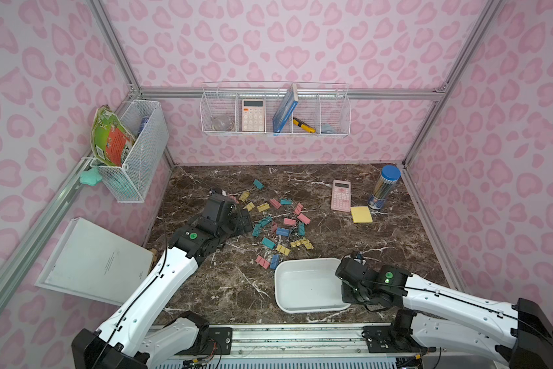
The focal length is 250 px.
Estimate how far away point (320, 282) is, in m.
0.854
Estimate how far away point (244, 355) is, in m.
0.729
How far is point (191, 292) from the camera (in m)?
0.847
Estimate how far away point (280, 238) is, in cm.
97.2
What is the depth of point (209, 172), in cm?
120.7
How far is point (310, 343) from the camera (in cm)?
74.7
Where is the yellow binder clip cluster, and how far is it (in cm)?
(305, 242), 91.5 cm
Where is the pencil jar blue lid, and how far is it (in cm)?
(390, 174), 91.2 cm
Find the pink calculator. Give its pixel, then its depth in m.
(340, 196), 1.081 m
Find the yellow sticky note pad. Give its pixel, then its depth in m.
(360, 215), 1.036 m
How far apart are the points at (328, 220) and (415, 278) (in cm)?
49.2
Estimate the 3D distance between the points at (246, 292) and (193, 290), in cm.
18.3
